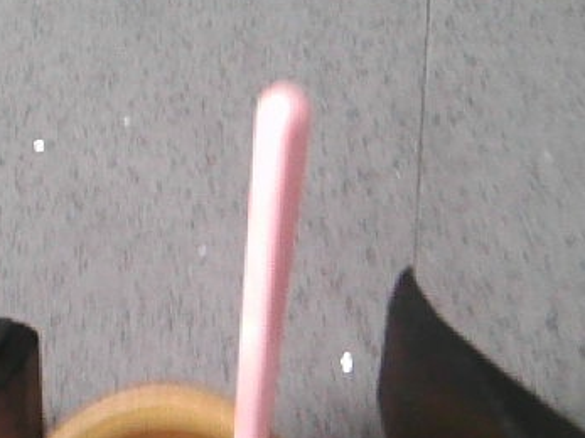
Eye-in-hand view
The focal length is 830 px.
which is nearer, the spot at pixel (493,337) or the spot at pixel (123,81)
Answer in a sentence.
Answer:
The spot at pixel (493,337) is nearer the lens.
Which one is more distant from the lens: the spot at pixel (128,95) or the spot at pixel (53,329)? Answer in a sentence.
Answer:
The spot at pixel (128,95) sits farther back.
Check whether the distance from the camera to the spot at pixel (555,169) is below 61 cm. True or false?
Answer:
True.
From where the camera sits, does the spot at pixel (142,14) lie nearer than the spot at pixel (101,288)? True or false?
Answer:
False.
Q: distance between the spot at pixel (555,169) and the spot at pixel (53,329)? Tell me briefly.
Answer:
Estimated: 23.1 cm.
